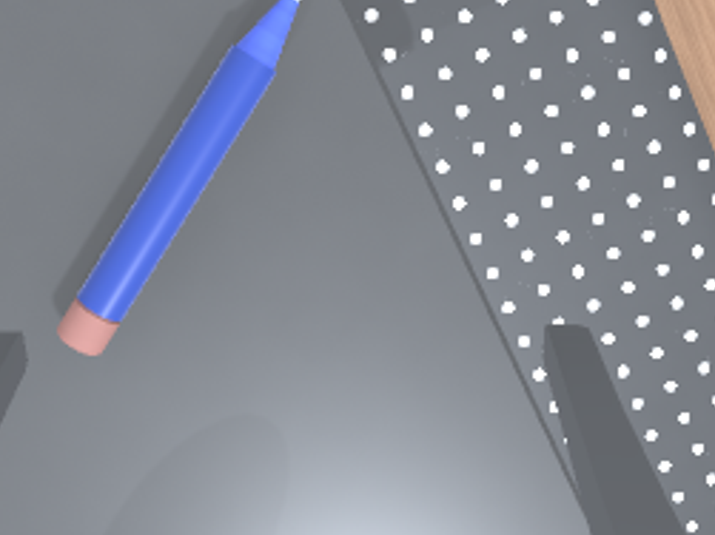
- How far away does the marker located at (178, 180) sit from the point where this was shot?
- 0.297m
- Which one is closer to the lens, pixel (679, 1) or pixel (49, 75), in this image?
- pixel (49, 75)
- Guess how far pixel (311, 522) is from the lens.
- 0.343m
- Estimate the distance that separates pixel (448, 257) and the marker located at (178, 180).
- 0.088m
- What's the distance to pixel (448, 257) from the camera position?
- 0.330m
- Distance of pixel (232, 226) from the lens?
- 0.317m
